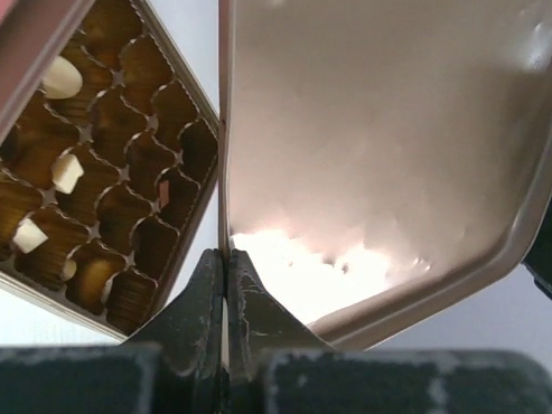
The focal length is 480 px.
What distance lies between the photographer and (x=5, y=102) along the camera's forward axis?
0.715 feet

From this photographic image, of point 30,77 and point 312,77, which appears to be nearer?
point 312,77

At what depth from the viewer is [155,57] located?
1.042 feet

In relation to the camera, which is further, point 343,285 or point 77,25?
point 77,25

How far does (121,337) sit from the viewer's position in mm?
312

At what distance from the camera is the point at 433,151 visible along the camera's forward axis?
0.196m

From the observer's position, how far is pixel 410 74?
6.68 inches

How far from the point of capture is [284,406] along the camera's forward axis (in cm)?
3.2

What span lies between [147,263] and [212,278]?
251mm

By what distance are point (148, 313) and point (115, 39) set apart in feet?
0.625

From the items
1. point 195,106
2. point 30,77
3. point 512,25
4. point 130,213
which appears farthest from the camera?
point 195,106

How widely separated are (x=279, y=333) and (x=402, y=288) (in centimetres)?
15.1

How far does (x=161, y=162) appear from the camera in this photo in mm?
349

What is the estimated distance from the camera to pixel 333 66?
14.6 centimetres

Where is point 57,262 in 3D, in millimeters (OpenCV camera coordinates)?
(-132, 33, 278)

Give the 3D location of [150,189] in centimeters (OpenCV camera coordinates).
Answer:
(-9.1, -1.2, 33.9)

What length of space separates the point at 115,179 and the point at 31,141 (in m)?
0.056

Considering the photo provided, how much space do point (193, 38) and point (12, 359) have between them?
43.6 centimetres

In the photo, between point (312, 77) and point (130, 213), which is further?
point (130, 213)

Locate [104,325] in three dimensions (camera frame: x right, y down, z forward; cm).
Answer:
(-10.8, 7.5, 29.5)

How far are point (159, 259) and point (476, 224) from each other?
220 millimetres

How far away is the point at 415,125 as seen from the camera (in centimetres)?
18.3

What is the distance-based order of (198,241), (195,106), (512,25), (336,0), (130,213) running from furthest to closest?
(198,241) > (195,106) > (130,213) > (512,25) > (336,0)
